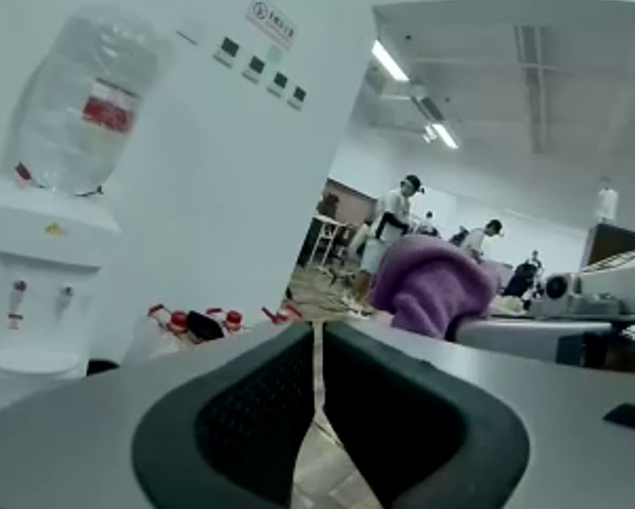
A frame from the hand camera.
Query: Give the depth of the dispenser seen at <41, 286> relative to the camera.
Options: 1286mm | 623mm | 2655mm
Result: 623mm
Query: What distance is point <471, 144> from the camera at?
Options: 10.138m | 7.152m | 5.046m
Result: 5.046m
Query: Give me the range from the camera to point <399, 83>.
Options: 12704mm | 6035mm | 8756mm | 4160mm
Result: 4160mm
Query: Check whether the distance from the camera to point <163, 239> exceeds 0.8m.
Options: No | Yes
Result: Yes
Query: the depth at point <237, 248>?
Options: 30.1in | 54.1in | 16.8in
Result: 54.1in
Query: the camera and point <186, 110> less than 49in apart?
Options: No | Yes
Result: Yes
